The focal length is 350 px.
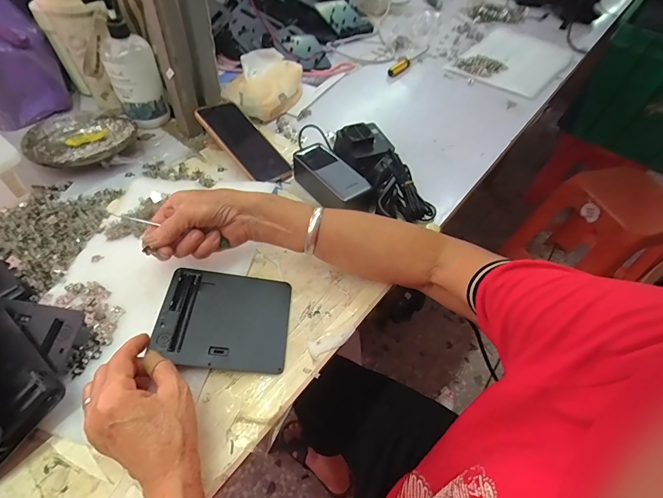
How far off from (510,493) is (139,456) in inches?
10.62

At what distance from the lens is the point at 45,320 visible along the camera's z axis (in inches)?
13.64

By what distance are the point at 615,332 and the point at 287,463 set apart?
0.954m

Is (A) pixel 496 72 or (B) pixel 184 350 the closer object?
(B) pixel 184 350

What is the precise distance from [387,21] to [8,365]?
1.067 metres

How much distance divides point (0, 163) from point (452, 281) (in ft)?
1.819

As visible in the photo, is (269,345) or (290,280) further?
(290,280)

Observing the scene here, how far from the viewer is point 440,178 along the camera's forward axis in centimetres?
99.6

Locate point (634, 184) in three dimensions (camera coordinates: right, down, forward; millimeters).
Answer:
(961, -205, 1123)

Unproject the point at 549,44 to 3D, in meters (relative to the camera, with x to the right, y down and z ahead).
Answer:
(0.545, -0.512, 0.886)

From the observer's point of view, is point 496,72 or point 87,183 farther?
point 496,72

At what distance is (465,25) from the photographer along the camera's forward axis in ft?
3.288

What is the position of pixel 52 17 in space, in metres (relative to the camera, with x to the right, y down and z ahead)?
(-0.397, -0.329, 0.503)

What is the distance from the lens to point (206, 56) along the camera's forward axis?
1.729ft

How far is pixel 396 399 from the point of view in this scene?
0.614m

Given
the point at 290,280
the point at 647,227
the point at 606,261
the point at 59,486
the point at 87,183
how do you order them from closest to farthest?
the point at 59,486
the point at 290,280
the point at 87,183
the point at 647,227
the point at 606,261

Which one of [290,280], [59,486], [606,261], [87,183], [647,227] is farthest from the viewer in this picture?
[606,261]

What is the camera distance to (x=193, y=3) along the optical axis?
1.546 feet

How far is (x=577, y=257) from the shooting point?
4.660 ft

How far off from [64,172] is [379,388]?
0.610 m

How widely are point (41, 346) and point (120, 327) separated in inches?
2.59

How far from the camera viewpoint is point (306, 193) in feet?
1.765

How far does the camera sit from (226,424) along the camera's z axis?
0.332m
